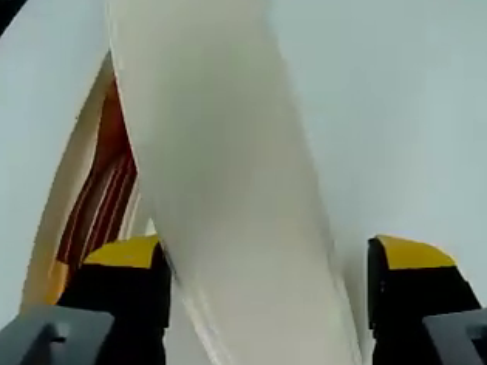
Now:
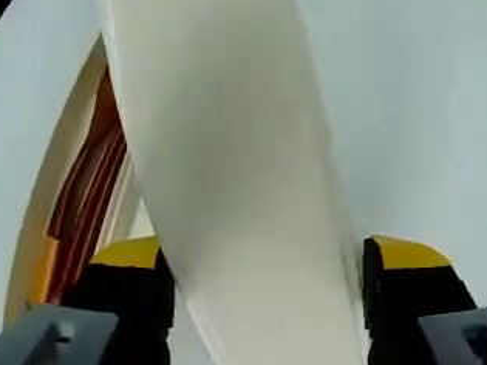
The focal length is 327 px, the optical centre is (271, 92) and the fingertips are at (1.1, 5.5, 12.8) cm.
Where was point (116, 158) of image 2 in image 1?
[123, 184]
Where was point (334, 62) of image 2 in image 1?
[314, 88]
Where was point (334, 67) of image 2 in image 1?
[314, 92]
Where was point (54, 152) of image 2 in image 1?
[60, 186]
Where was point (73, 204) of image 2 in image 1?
[82, 230]
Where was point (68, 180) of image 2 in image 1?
[75, 208]
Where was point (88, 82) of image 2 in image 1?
[90, 118]
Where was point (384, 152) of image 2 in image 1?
[363, 166]
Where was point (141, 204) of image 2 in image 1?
[149, 223]
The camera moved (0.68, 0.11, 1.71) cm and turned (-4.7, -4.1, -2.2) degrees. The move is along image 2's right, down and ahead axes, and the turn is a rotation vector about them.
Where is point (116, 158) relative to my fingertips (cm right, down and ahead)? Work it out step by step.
Match in image 1: (123, 184)
Lens distortion: too large to triangulate
Depth ≈ 14.8 cm
Right of the camera ≈ -7.7 cm
Down from the camera ≈ 3.3 cm
From the fingertips = (right, down, depth) - fingertips = (-7.7, 3.3, 14.8) - (1.1, 5.5, 12.8) = (-8.8, -2.2, 2.0) cm
Would closing now pinch that exact spot? no
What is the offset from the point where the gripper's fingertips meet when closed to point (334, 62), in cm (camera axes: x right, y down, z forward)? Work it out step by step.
Match in image 1: (314, 88)
Lens distortion: small
With the camera's turn undone = (314, 88) rotated by (4.7, 4.1, 2.2) degrees = (339, 63)
Parallax in x = 339 - 334 = 5 px, too small to triangulate
Depth ≈ 17.3 cm
Right of the camera = (x - centre x) * depth / focal length = (334 - 271) * 17.3 / 327 = 3.3 cm
Down from the camera = (y - centre y) * depth / focal length = (62 - 92) * 17.3 / 327 = -1.6 cm
From the fingertips = (right, down, depth) - fingertips = (3.3, -1.6, 17.3) - (1.1, 5.5, 12.8) = (2.2, -7.1, 4.5) cm
Would closing now pinch that exact spot? no
